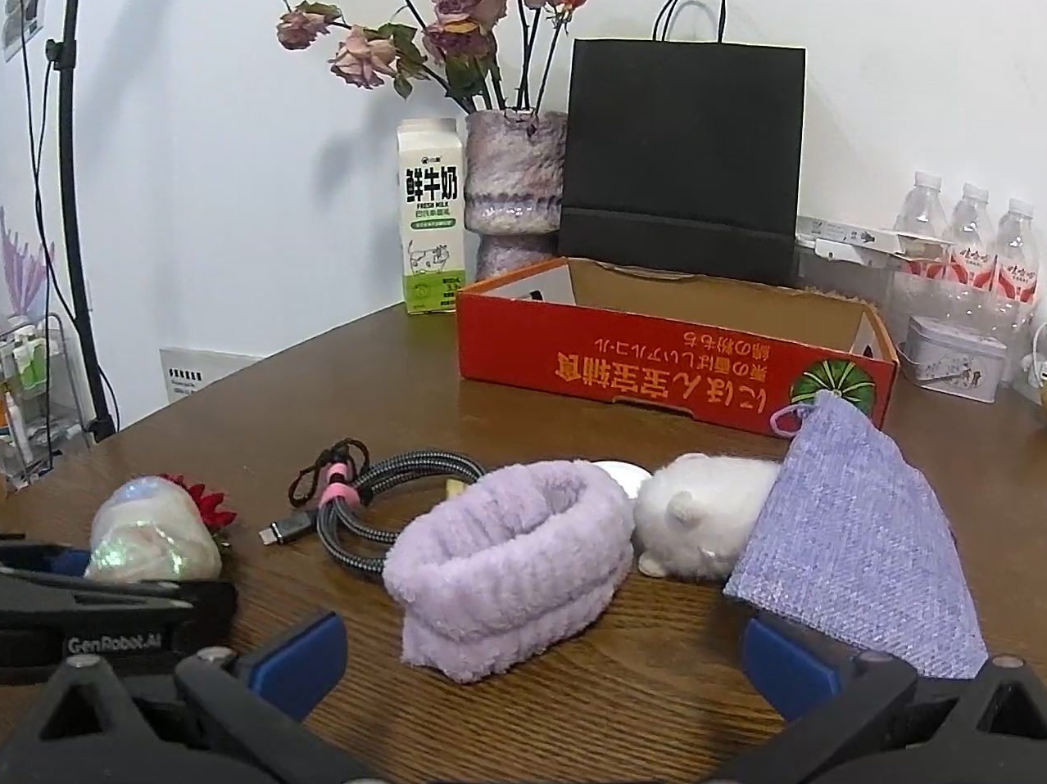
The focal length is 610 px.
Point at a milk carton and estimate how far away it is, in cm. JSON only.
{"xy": [429, 216], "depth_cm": 63.0}
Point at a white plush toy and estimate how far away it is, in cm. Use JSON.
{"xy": [702, 511], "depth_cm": 23.5}
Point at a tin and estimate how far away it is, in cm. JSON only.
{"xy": [956, 367], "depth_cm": 50.3}
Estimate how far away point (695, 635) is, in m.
0.23
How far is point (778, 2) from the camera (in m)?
0.51
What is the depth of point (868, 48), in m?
0.49
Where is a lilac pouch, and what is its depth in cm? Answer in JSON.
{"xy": [858, 531], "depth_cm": 19.6}
